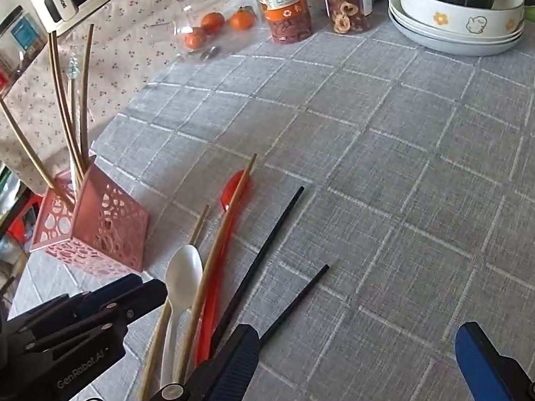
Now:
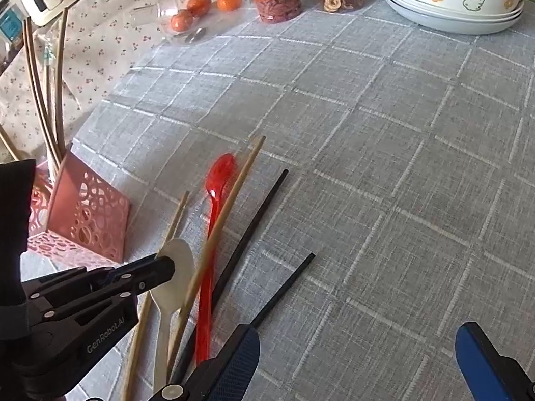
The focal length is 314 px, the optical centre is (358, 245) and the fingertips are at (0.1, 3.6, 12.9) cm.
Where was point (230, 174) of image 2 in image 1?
[245, 189]
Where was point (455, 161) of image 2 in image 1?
[459, 179]
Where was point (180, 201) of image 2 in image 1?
[200, 215]
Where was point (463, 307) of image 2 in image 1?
[467, 315]
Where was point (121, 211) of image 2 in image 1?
[141, 222]
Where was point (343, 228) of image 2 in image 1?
[355, 242]
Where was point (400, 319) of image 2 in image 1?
[409, 325]
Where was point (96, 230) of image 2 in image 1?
[118, 239]
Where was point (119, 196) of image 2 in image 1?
[139, 207]
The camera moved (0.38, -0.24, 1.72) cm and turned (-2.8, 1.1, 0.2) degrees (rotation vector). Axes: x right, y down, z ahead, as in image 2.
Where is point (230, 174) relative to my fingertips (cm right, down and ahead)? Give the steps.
Same point in image 1: (245, 189)
Lens distortion: too large to triangulate
Depth by eye ≈ 24.0 cm
Right of the camera ≈ -10.7 cm
Down from the camera ≈ -5.9 cm
Offset = (right, down, depth) - fingertips = (-10.7, -5.9, 24.0) - (0.1, 3.6, 12.9) = (-10.8, -9.5, 11.1) cm
Between the fingers? no
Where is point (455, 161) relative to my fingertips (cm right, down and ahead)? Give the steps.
Same point in image 1: (459, 179)
Lens distortion: small
With the camera's turn undone = (459, 179) rotated by (2.8, -1.1, -0.2) degrees = (453, 163)
Disparity in x = 453 - 455 = -2 px, too small to triangulate
Depth by eye ≈ 22.8 cm
Right of the camera ≈ 7.5 cm
Down from the camera ≈ -6.5 cm
Offset = (right, down, depth) - fingertips = (7.5, -6.5, 22.8) - (0.1, 3.6, 12.9) = (7.4, -10.1, 9.9) cm
Between the fingers? no
